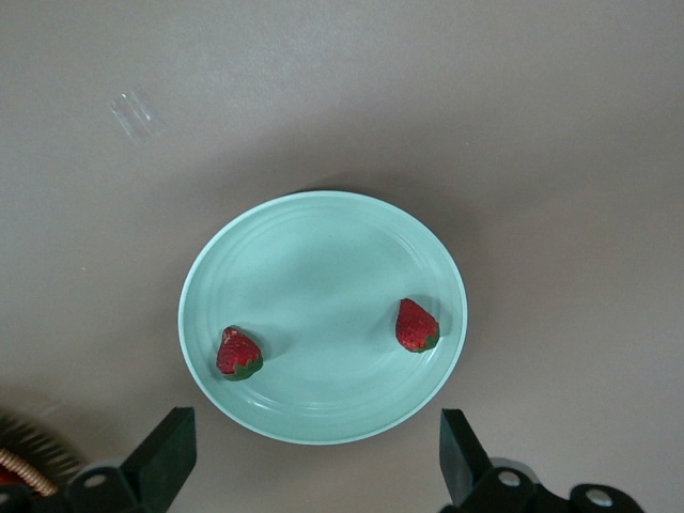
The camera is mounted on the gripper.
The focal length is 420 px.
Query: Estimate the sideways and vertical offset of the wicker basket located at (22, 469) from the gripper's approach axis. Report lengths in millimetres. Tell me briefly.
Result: Shift 218 mm left and 96 mm down.
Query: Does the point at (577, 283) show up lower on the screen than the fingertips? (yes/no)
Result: No.
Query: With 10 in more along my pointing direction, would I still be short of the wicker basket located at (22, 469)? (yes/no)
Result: No
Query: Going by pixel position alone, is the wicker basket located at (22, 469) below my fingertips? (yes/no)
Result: Yes.
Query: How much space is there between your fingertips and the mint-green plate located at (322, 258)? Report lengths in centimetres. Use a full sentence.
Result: The gap between the jaw tips and the mint-green plate located at (322, 258) is about 14.0 cm.
